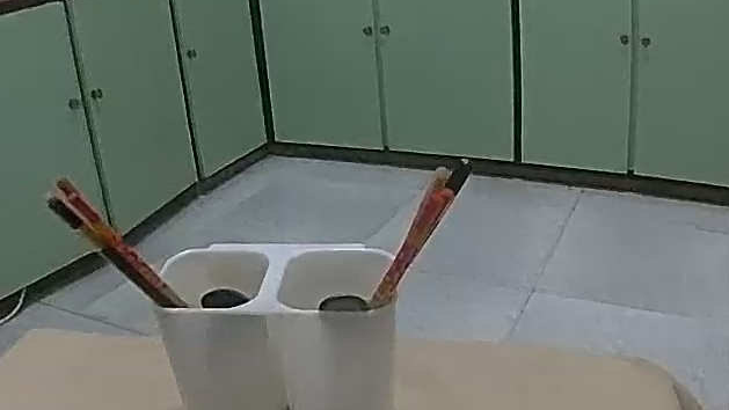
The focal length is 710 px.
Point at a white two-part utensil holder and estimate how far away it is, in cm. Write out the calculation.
Position in the image: (271, 356)
Opposite edges: (165, 346), (392, 349)
Span in pixels = √((392 - 165)² + (349 - 346)²) = 227 px
Real span ≈ 14.1 cm
Distance = focal length × real span / span in pixels = 710 × 14.1 / 227 = 44.1 cm
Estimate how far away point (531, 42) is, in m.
1.986
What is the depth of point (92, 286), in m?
1.842
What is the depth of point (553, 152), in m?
2.098
